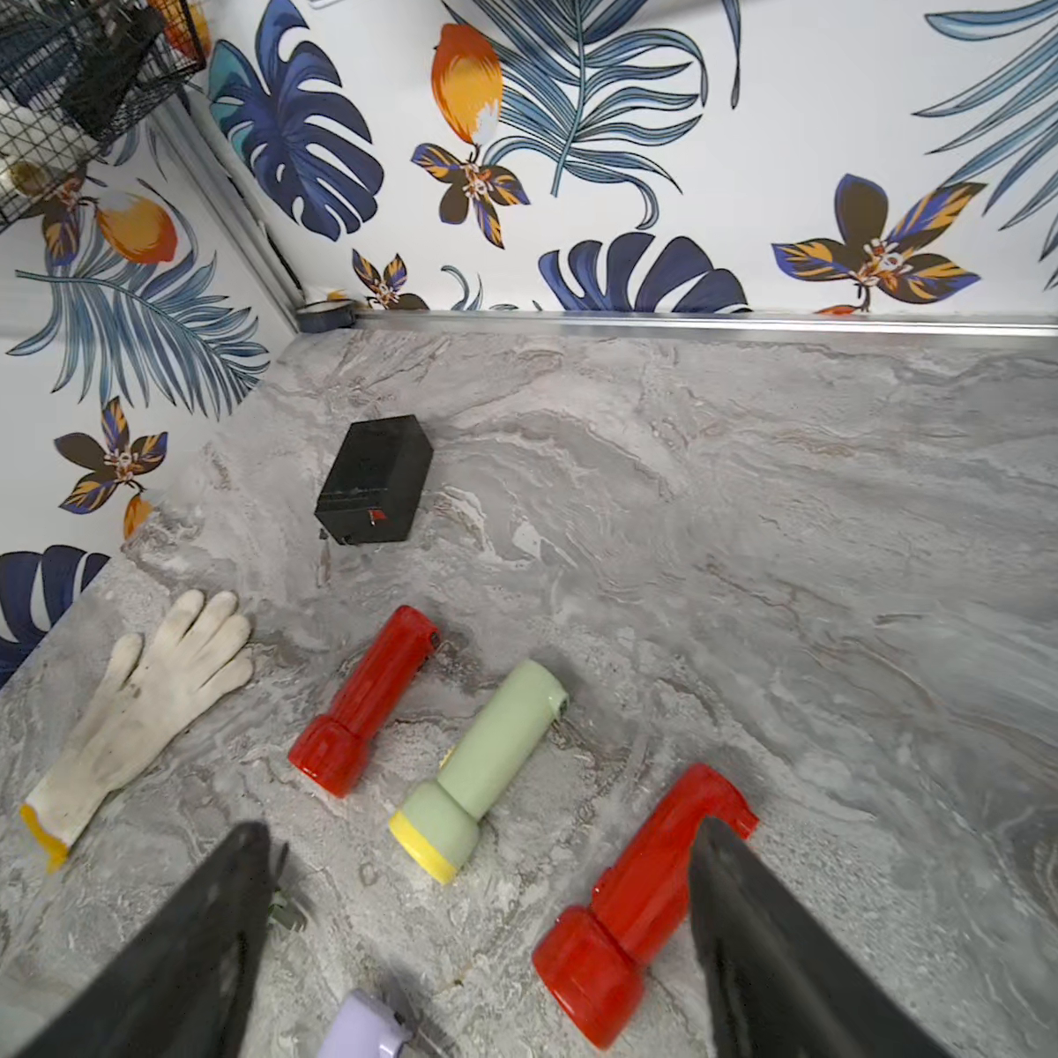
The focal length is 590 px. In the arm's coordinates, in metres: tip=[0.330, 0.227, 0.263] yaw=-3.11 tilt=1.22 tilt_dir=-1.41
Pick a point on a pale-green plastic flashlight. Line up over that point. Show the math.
Pale-green plastic flashlight: pixel (446, 806)
Spot straight below the gripper: (667, 1011)
Offset right in the picture ≈ -0.097 m
Offset up in the picture ≈ 0.081 m
Picture right, in the arm's axes = (cos(yaw), sin(yaw)) = (cos(-3.11), sin(-3.11)) = (-1.000, -0.032)
Picture up, in the arm's axes = (-sin(yaw), cos(yaw)) = (0.032, -1.000)
Move = offset right × picture right + offset up × picture up = -0.097 × (-1.000, -0.032) + 0.081 × (0.032, -1.000) = (0.100, -0.078) m
New position = tip + move = (0.330, 0.227) + (0.100, -0.078) = (0.430, 0.149) m
Distance to move = √(0.100² + (-0.078)²) = 0.127 m
Lined up to begin with (within 0.02 m)? 0.127 ≥ 0.02, so no
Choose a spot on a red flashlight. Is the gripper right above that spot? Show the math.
Red flashlight: pixel (605, 938)
Spot straight below the gripper: (667, 1011)
Offset right in the picture ≈ -0.018 m
Offset up in the picture ≈ 0.022 m
Picture right, in the arm's axes = (cos(yaw), sin(yaw)) = (cos(-3.11), sin(-3.11)) = (-1.000, -0.032)
Picture up, in the arm's axes = (-sin(yaw), cos(yaw)) = (0.032, -1.000)
Move = offset right × picture right + offset up × picture up = -0.018 × (-1.000, -0.032) + 0.022 × (0.032, -1.000) = (0.019, -0.021) m
New position = tip + move = (0.330, 0.227) + (0.019, -0.021) = (0.349, 0.206) m
Distance to move = √(0.019² + (-0.021)²) = 0.028 m
Lined up (within 0.02 m)? 0.028 ≥ 0.02, so no
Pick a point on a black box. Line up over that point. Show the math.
Black box: pixel (369, 497)
Spot straight below the gripper: (667, 1011)
Offset right in the picture ≈ -0.170 m
Offset up in the picture ≈ 0.308 m
Picture right, in the arm's axes = (cos(yaw), sin(yaw)) = (cos(-3.11), sin(-3.11)) = (-1.000, -0.032)
Picture up, in the arm's axes = (-sin(yaw), cos(yaw)) = (0.032, -1.000)
Move = offset right × picture right + offset up × picture up = -0.170 × (-1.000, -0.032) + 0.308 × (0.032, -1.000) = (0.180, -0.303) m
New position = tip + move = (0.330, 0.227) + (0.180, -0.303) = (0.510, -0.076) m
Distance to move = √(0.180² + (-0.303)²) = 0.352 m
Lined up to begin with (within 0.02 m)? 0.352 ≥ 0.02, so no
